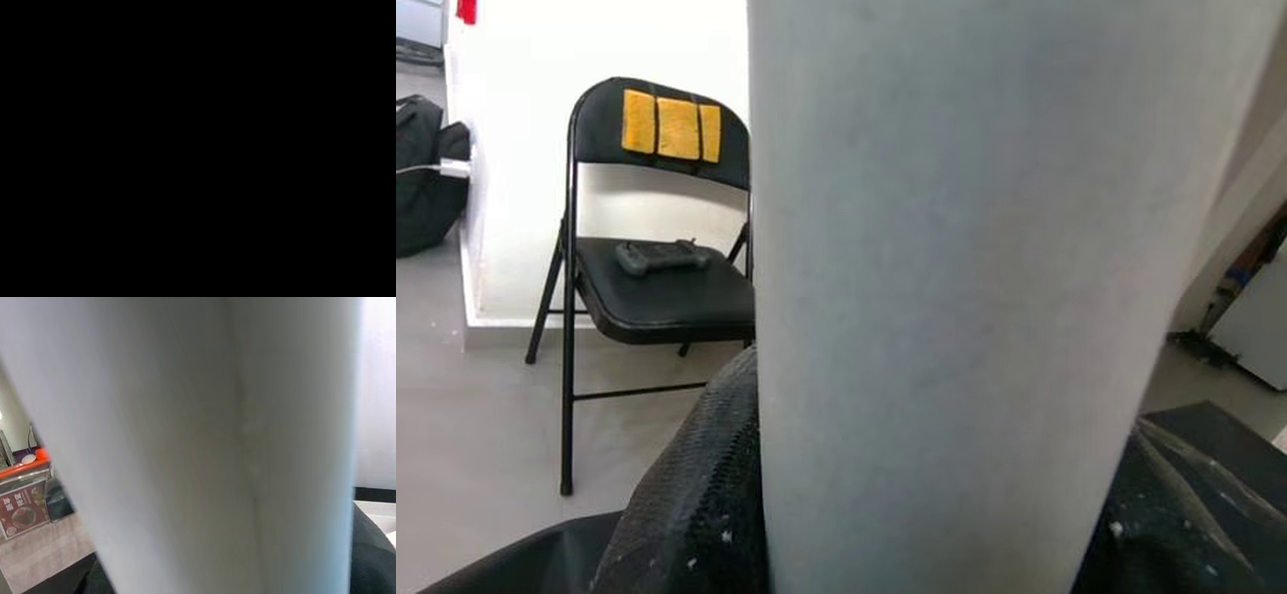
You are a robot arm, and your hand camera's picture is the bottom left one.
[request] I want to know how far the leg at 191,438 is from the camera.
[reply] Estimated at 54 mm.
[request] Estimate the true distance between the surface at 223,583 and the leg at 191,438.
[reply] That's roughly 29 mm.
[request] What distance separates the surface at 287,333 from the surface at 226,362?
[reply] I'd say 12 mm.
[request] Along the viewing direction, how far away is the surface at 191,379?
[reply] That's 52 mm.
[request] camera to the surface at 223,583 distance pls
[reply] The surface at 223,583 sits about 60 mm away.
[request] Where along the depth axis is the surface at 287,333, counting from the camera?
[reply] Estimated at 52 mm.
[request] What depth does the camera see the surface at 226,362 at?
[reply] Its depth is about 51 mm.
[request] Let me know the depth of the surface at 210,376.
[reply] Roughly 52 mm from the viewpoint.
